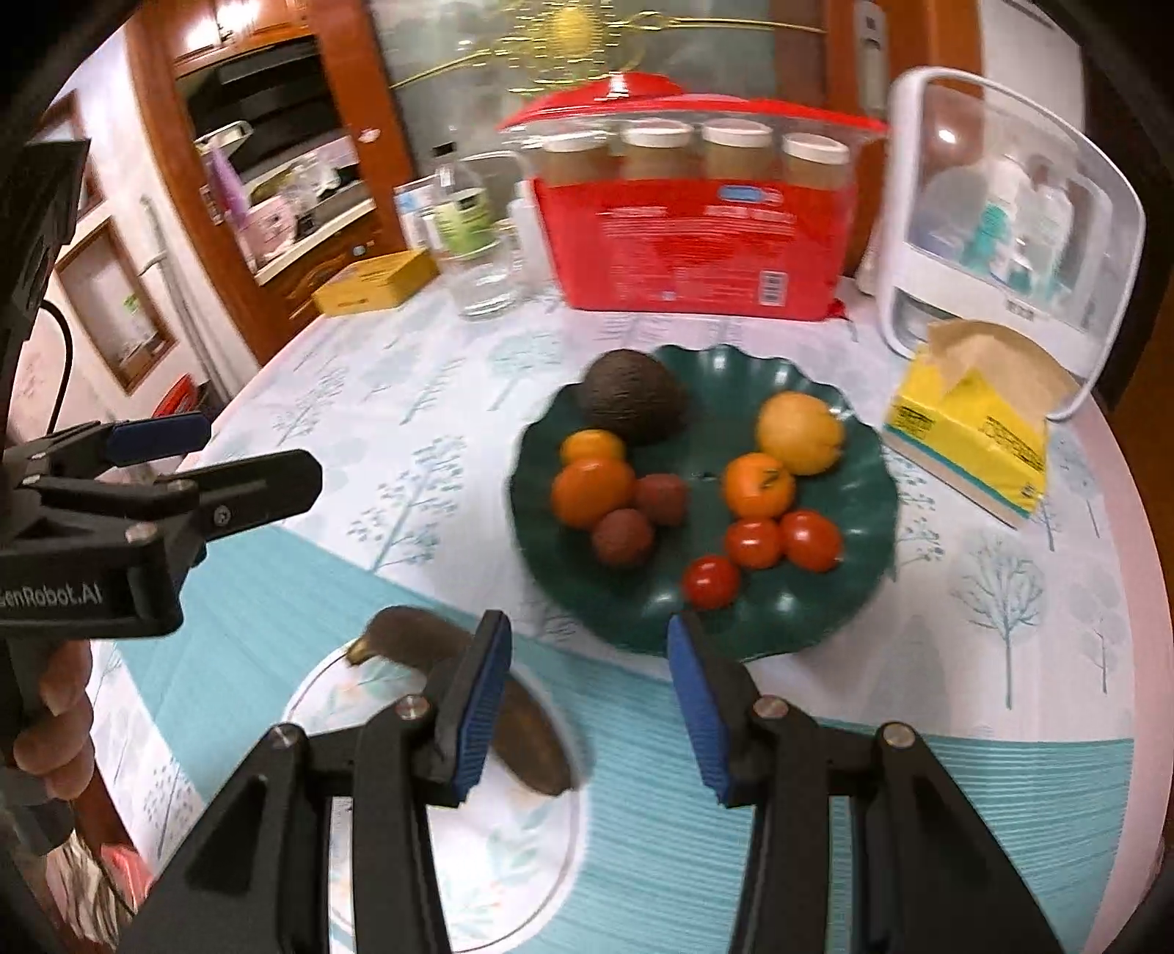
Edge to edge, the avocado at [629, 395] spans 3 inches.
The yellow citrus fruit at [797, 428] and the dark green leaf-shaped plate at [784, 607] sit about 4 inches from each other.
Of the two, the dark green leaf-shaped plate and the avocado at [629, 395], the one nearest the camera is the dark green leaf-shaped plate.
